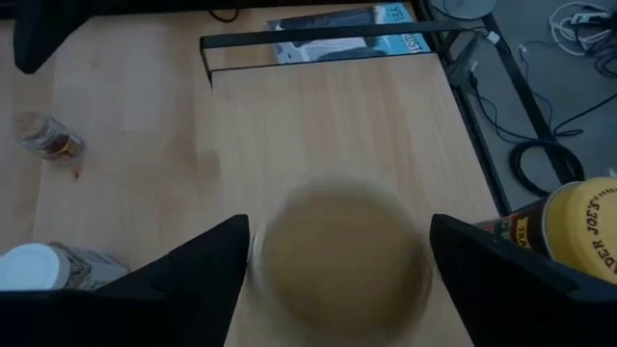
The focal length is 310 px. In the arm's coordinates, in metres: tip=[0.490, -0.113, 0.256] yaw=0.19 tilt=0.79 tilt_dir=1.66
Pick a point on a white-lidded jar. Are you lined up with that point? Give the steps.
White-lidded jar: at (41, 266)
Spot straight below the gripper: (341, 226)
Gap right in the image ~ -0.191 m
Gap up in the image ~ 0.002 m
Image right, in the arm's axes = (cos(yaw), sin(yaw)) = (cos(0.19), sin(0.19)) = (0.982, 0.189)
Image up, in the arm's axes = (-sin(yaw), cos(yaw)) = (-0.189, 0.982)
Move = gap right * image right + gap up * image up = -0.191 * (0.982, 0.189) + 0.002 * (-0.189, 0.982) = (-0.188, -0.034) m
New position = tip + move = (0.490, -0.113) + (-0.188, -0.034) = (0.302, -0.147) m
Length of the move = sqrt((-0.188)**2 + (-0.034)**2) = 0.191 m
Lined up (within 0.02 m)? 0.191 >= 0.02, so no
